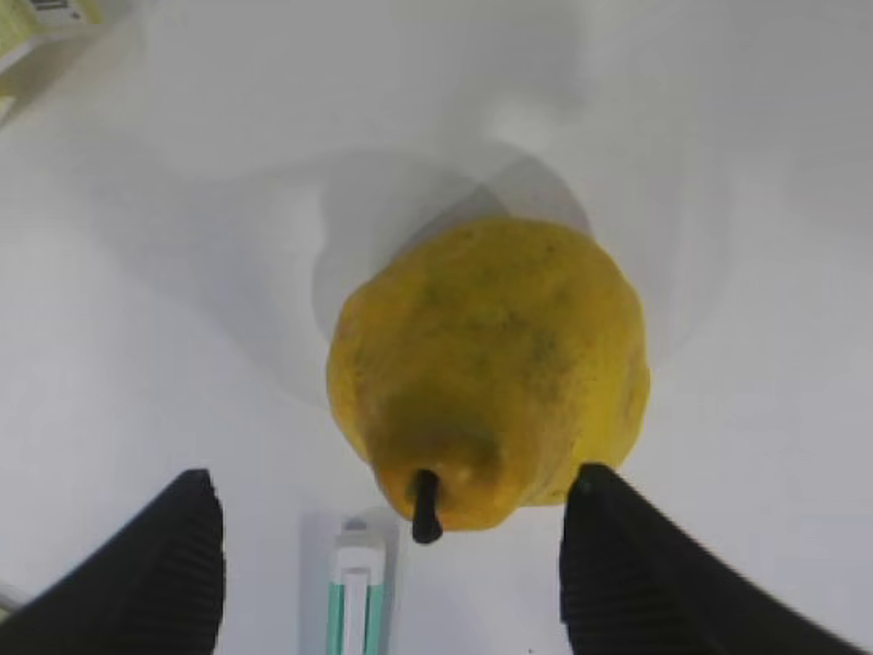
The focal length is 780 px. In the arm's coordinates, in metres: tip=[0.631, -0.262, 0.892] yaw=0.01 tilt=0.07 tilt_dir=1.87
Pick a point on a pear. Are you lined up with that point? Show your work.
Pear: pixel (491, 376)
Where the gripper would land: (387, 430)
Gap right in the image ≈ 0.019 m
Gap up in the image ≈ 0.006 m
Image right, in the arm's axes = (cos(yaw), sin(yaw)) = (cos(0.01), sin(0.01)) = (1.000, 0.010)
Image up, in the arm's axes = (-sin(yaw), cos(yaw)) = (-0.010, 1.000)
Move = gap right × image right + gap up × image up = 0.019 × (1.000, 0.010) + 0.006 × (-0.010, 1.000) = (0.019, 0.006) m
New position = tip + move = (0.631, -0.262) + (0.019, 0.006) = (0.650, -0.256) m
Length of the move = √(0.019² + 0.006²) = 0.01992 m
Lined up (within 0.02 m)? 0.01992 < 0.02, so yes
